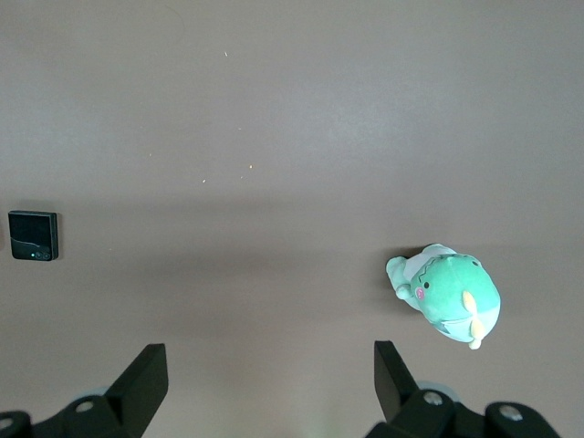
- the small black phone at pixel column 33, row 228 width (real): 7.8 cm
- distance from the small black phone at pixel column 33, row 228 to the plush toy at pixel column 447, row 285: 65.4 cm
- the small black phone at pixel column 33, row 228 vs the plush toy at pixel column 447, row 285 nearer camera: the plush toy
